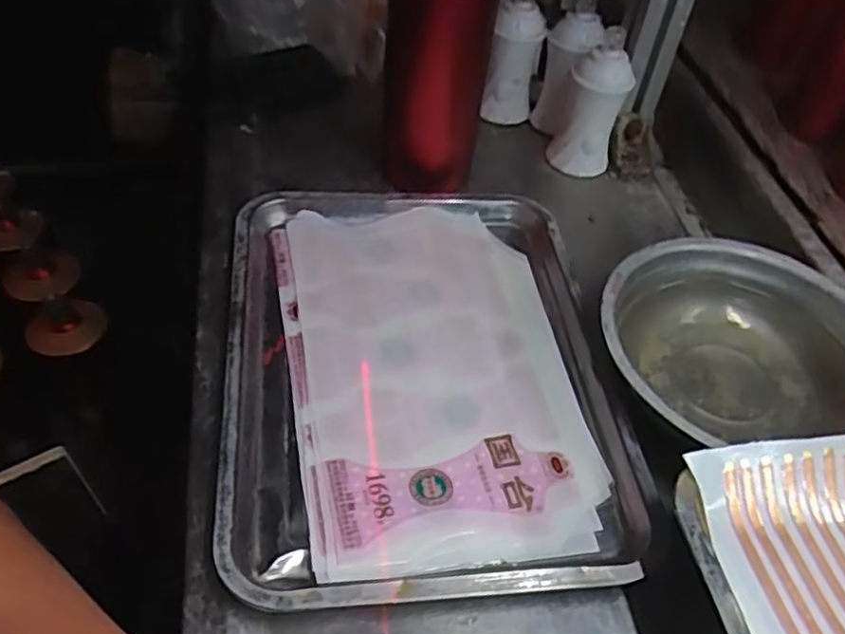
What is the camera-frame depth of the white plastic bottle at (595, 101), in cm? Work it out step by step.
Edges: (620, 27), (570, 176)
Physical size parallel to the image plane: about 14.2 cm
Size in pixels = sqrt((620 - 570)^2 + (176 - 27)^2) = 157 px
Focal length: about 680 px
Depth = focal length * physical size / size in pixels = 680 * 14.2 / 157 = 61.5 cm
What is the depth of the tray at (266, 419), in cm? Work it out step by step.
Edges: (218, 465), (646, 465)
Physical size parallel to the image plane: about 29.5 cm
Size in pixels = 646 - 218 = 428 px
Depth = focal length * physical size / size in pixels = 680 * 29.5 / 428 = 46.9 cm
